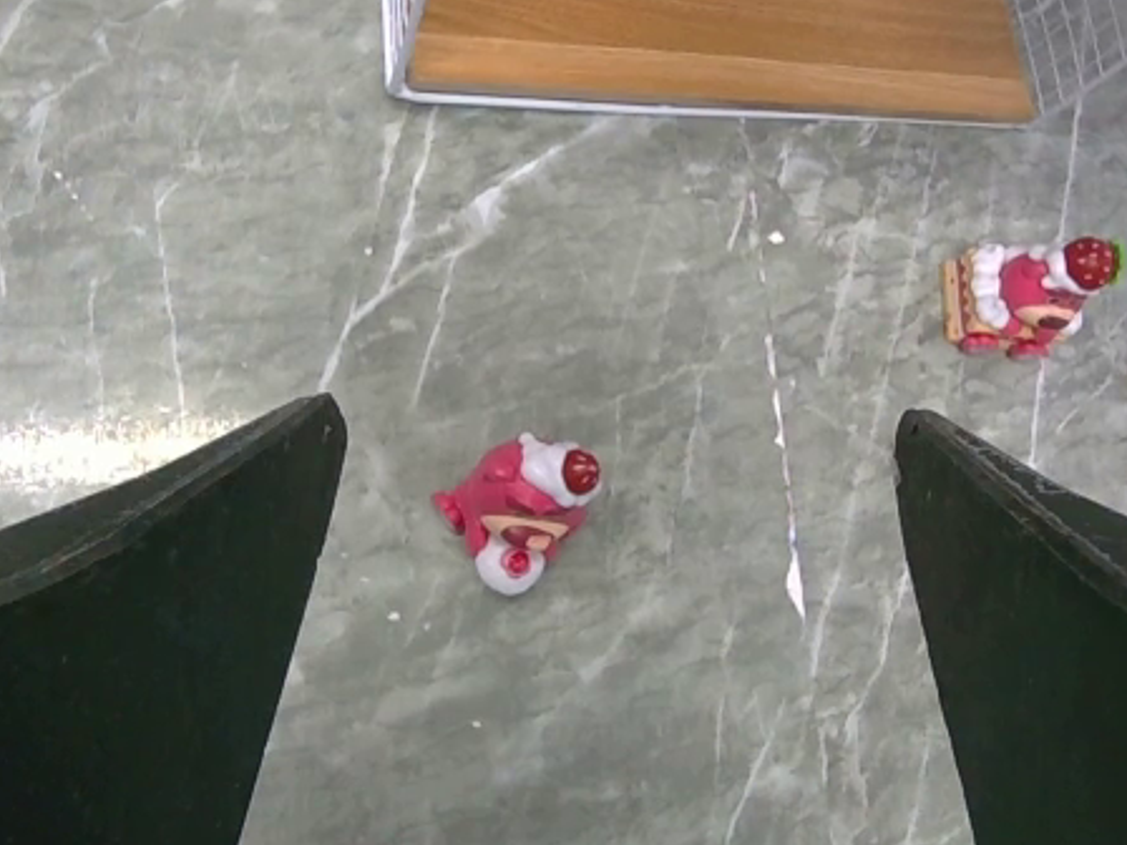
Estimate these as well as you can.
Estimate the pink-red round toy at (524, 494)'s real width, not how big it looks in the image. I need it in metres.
0.037 metres

